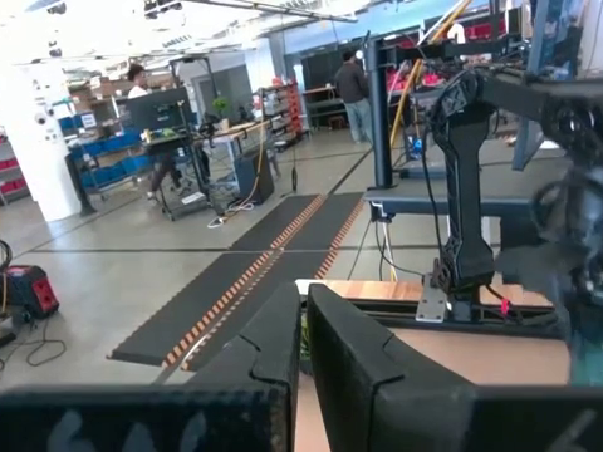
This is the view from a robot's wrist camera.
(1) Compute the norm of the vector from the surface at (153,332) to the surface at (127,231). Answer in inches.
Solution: 102.8
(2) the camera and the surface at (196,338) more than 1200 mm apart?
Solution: Yes.
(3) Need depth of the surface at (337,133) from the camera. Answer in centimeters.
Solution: 689.8
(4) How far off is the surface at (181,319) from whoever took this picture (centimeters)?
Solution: 270.9
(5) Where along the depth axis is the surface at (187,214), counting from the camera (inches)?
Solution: 202.7
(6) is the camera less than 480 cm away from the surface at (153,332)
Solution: Yes.
